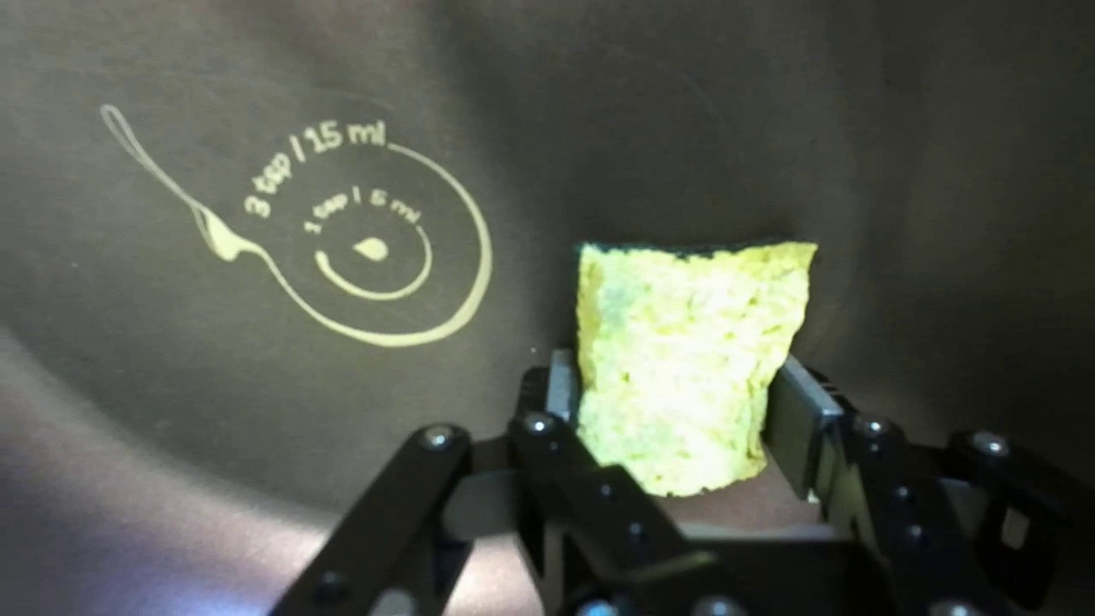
Ignore everything else; how wide is the light green-yellow sponge at pixel <689, 319>? Answer in m. Leave out the unit. 0.047
Work out how far the light green-yellow sponge at pixel <689, 319> is from the camera's viewpoint. Answer in m. Leave out the unit. 0.138
